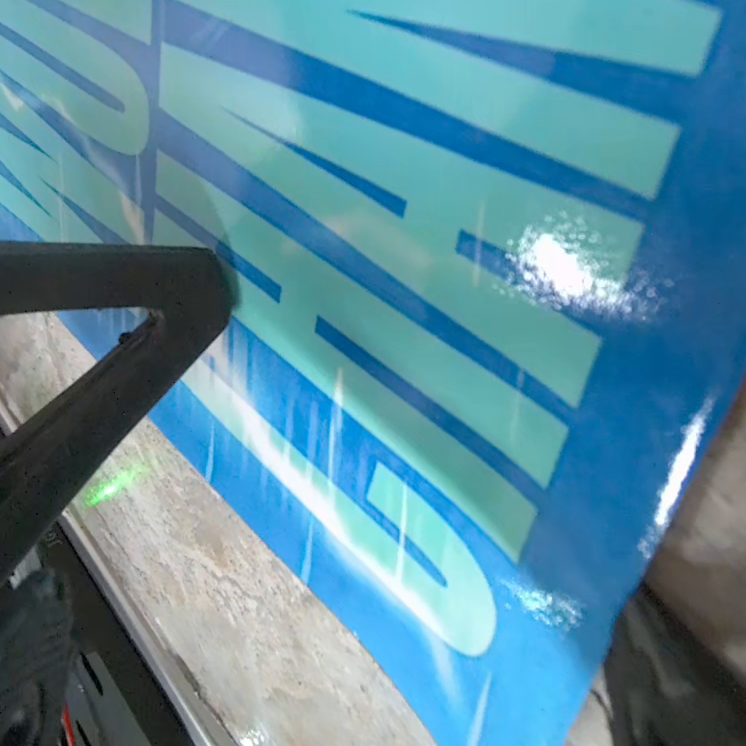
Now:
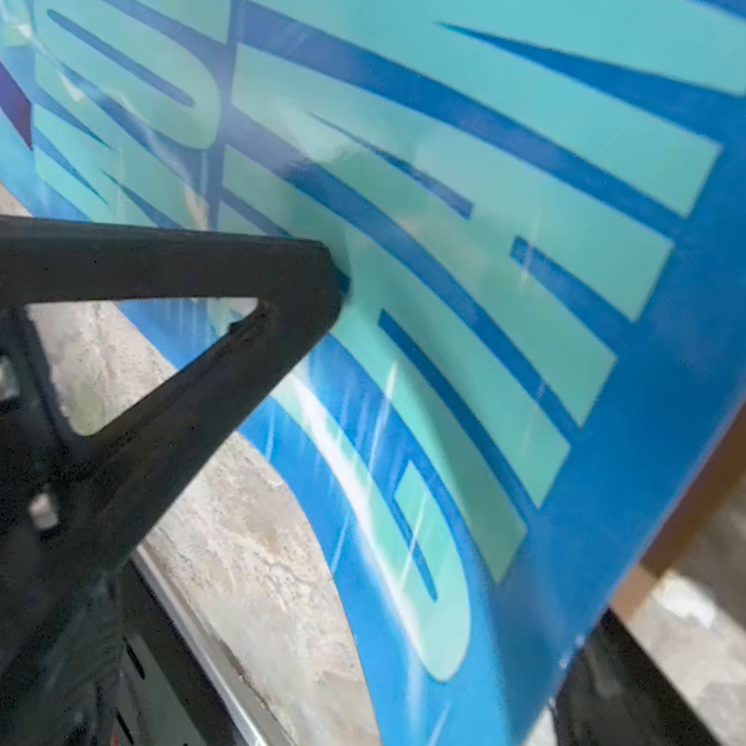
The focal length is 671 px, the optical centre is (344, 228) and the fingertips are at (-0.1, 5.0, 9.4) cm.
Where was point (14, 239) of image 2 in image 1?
out of view
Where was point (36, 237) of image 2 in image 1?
out of view
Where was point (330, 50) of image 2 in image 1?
[247, 46]
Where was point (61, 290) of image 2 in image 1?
out of view
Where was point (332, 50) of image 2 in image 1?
[249, 46]
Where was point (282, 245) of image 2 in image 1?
[168, 254]
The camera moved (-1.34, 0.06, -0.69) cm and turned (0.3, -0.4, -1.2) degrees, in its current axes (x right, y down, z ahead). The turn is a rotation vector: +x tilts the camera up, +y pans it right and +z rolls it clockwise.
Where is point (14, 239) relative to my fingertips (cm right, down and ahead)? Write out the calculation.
Same point in image 1: out of view, so can't triangulate
Depth by eye ~ 10.2 cm
Right of the camera = (x - centre x) * depth / focal length = (14 - 344) * 10.2 / 671 = -5.0 cm
Down from the camera = (y - centre y) * depth / focal length = (239 - 228) * 10.2 / 671 = 0.2 cm
From the fingertips = (right, down, depth) - fingertips = (-5.0, 0.2, 10.2) - (-0.1, 5.0, 9.4) = (-4.9, -4.8, 0.8) cm
Between the fingers? no
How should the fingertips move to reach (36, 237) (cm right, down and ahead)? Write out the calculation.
Same point in image 1: out of view, so can't triangulate
Depth by eye ~ 10.4 cm
Right of the camera = (x - centre x) * depth / focal length = (36 - 344) * 10.4 / 671 = -4.8 cm
Down from the camera = (y - centre y) * depth / focal length = (237 - 228) * 10.4 / 671 = 0.1 cm
From the fingertips = (right, down, depth) - fingertips = (-4.8, 0.1, 10.4) - (-0.1, 5.0, 9.4) = (-4.7, -4.9, 1.0) cm
Between the fingers? no
